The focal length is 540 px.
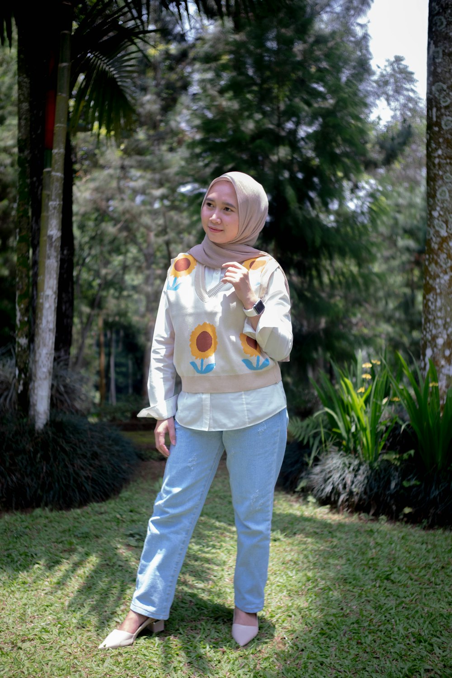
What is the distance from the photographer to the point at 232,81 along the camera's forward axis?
22.4 feet

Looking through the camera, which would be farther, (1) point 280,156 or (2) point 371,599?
(1) point 280,156

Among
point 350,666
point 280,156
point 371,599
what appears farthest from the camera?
point 280,156

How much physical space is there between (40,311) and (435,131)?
10.6 feet

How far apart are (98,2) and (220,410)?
3.38 meters

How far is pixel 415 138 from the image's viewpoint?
11.1 meters

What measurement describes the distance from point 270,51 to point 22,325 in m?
4.84

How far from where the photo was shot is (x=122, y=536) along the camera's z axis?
10.0ft

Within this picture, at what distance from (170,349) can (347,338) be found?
5.39m

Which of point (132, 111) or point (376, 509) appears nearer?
point (376, 509)

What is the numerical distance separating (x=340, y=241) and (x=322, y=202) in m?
0.55

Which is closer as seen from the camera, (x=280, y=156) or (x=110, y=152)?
(x=280, y=156)

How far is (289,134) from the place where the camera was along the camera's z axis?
22.2ft

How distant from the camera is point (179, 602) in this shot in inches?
90.7

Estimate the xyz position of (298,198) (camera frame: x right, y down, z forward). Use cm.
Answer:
(91, -176, 678)

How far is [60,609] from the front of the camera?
2199 millimetres

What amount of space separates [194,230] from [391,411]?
451 cm

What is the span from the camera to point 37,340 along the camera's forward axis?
3.90m

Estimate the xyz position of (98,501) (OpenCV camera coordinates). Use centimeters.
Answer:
(-89, 113, 379)

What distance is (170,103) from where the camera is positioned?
11.1 m

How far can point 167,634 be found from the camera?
2.02 m

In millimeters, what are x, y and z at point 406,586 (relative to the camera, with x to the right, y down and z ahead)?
(819, 1124, 2465)

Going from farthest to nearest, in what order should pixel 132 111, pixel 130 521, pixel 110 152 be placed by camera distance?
pixel 110 152
pixel 132 111
pixel 130 521
